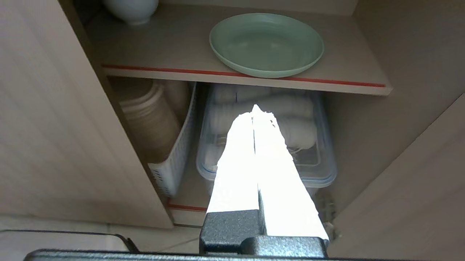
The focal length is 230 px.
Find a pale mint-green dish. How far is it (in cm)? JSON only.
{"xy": [269, 45], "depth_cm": 43.6}
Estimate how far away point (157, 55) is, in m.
0.41
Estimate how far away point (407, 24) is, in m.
0.35
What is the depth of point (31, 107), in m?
0.30
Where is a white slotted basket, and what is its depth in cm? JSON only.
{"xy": [167, 170], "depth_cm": 56.0}
